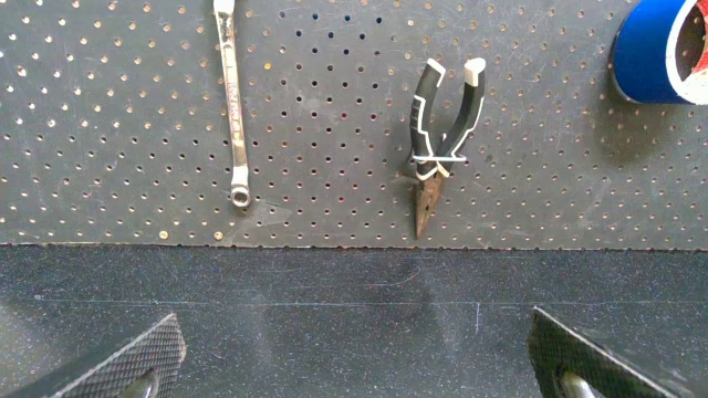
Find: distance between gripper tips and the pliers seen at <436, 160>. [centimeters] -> approx. 22.0 centimeters
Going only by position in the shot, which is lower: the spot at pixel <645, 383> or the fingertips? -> the spot at pixel <645, 383>
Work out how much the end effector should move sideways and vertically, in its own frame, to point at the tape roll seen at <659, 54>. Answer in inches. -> right by 9.0 inches and up by 2.0 inches
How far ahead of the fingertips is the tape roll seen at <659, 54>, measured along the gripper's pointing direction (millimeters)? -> approx. 244 millimeters
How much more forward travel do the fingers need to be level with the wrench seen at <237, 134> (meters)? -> approx. 0.222 meters
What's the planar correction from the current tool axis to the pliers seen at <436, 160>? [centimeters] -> right by 5.9 centimeters and down by 2.8 centimeters
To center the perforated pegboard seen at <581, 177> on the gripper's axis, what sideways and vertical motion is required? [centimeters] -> right by 21.2 centimeters and down by 6.1 centimeters
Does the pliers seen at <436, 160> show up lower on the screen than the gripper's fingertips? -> no
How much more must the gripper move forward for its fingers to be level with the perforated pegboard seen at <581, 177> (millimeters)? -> approx. 264 millimeters
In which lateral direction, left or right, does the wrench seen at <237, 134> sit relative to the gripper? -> left
